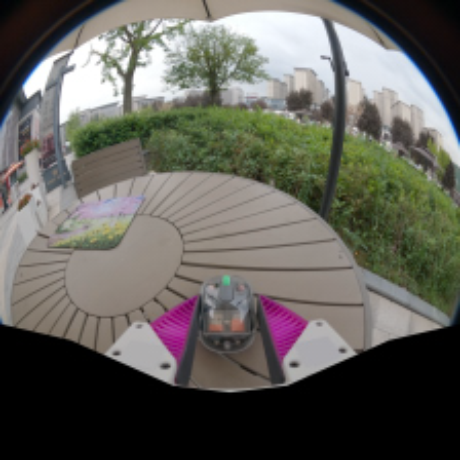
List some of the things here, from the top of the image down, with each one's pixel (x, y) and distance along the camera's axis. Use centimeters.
brown wooden chair: [122, 161]; 90.7 cm
floral mouse pad: [103, 224]; 34.1 cm

